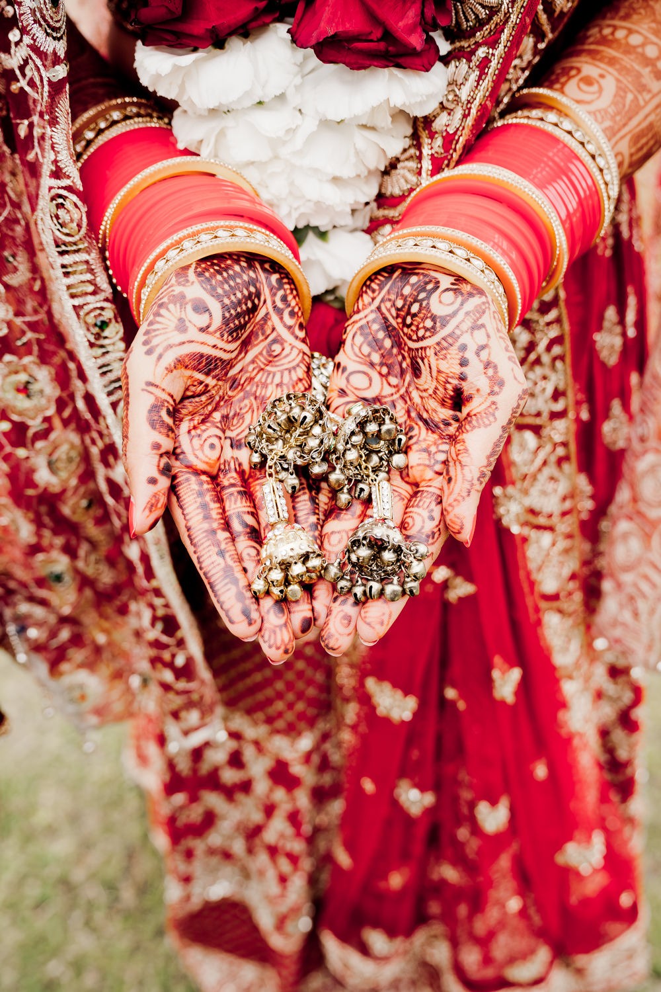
**Question:** What is the longest measurement of the silver jhumka earring near (281, 458) in centimetres?
**Answer:** roughly 8.6 cm

**Question:** How far off is the silver jhumka earring near (281, 458) from whoever took this picture in centimetres?
**Answer:** roughly 43.8 cm

**Question:** Give the true size of the gold bangle near (213, 246) along its longest axis. (Unit: centimetres)
**Answer:** roughly 6.2 cm

**Question:** Tell me the distance from the viewpoint to the gold bangle near (213, 246). (Unit: centimetres)
**Answer:** roughly 42.9 cm

